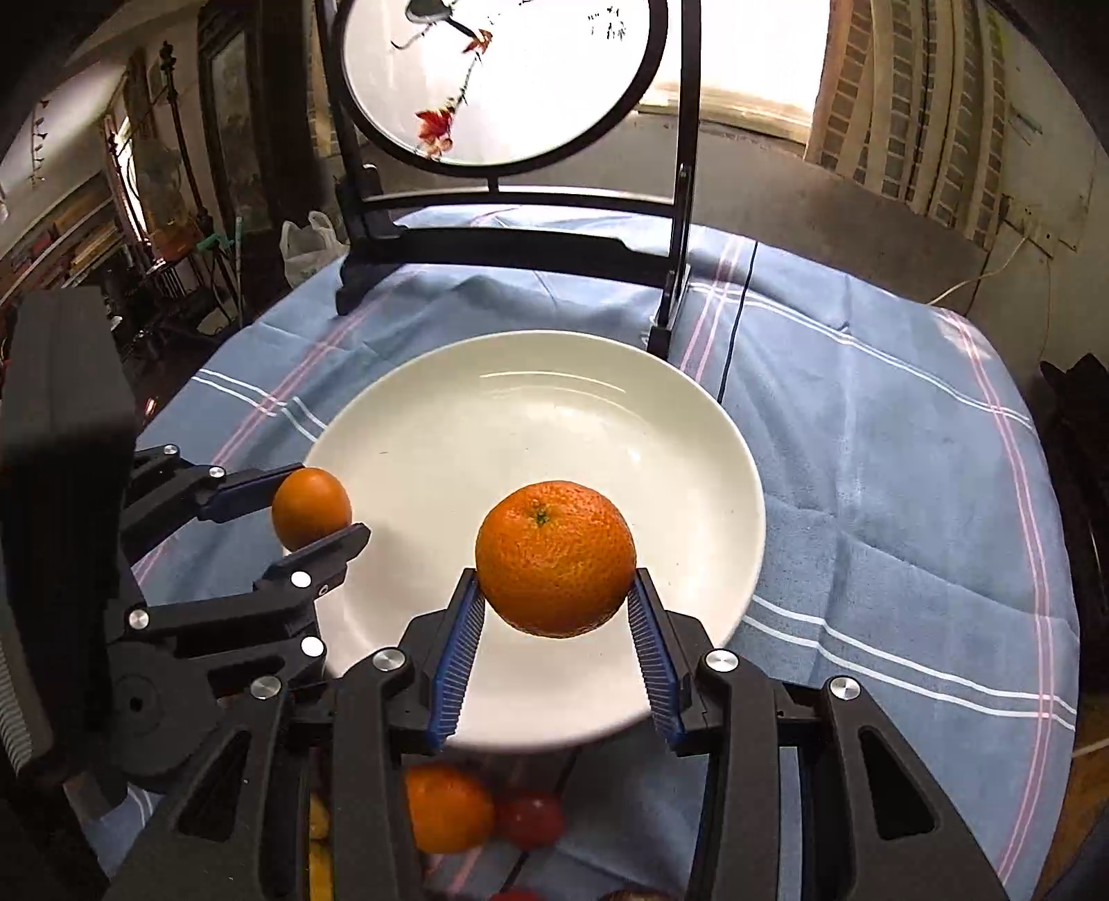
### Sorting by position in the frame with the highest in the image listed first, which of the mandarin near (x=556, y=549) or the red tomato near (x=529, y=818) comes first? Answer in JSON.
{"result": "the mandarin"}

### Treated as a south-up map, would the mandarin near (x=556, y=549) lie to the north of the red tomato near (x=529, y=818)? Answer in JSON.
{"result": "no"}

